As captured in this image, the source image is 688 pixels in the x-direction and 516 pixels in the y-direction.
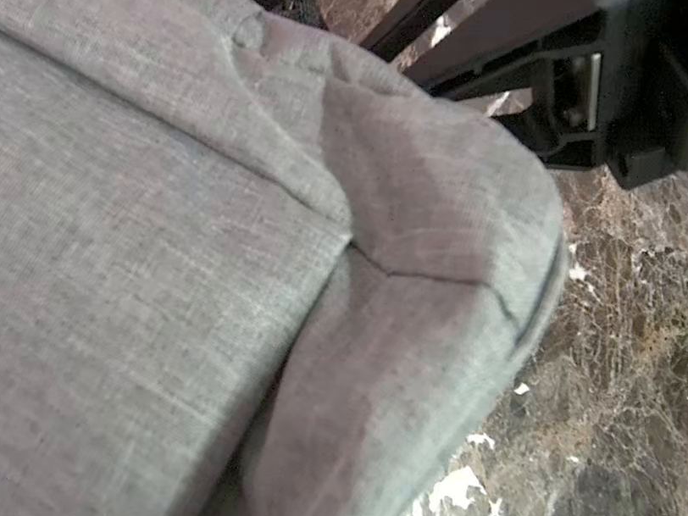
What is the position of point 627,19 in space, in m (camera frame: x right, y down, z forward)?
(0.065, -0.052, 0.145)

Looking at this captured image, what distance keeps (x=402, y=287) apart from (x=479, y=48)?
0.082 metres

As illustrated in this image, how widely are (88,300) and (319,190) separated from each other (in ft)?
0.154

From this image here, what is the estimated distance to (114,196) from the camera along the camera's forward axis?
104mm

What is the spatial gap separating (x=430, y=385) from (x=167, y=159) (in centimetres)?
6.3

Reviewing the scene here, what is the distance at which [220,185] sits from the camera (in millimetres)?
108

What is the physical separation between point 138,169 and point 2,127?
0.028 m

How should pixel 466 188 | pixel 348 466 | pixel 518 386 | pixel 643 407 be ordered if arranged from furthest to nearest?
pixel 643 407
pixel 518 386
pixel 466 188
pixel 348 466

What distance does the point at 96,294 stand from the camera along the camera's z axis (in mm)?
98

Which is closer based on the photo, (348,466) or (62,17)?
(348,466)

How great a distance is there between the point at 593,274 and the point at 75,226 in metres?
0.283

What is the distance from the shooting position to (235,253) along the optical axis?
10.3 cm

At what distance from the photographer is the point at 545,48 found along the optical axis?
152mm

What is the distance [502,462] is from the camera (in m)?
0.272

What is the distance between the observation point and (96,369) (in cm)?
9.4

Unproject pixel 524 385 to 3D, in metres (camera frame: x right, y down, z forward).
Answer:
(0.084, 0.058, 0.286)

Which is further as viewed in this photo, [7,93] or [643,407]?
[643,407]

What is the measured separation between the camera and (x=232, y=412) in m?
0.095

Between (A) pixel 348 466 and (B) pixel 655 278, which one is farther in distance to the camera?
(B) pixel 655 278

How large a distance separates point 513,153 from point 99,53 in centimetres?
8.4

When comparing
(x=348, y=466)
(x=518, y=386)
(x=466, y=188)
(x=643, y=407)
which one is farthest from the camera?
(x=643, y=407)

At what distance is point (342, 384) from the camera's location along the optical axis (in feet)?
0.296

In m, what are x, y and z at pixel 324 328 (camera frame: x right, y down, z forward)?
(-0.004, 0.012, 0.100)
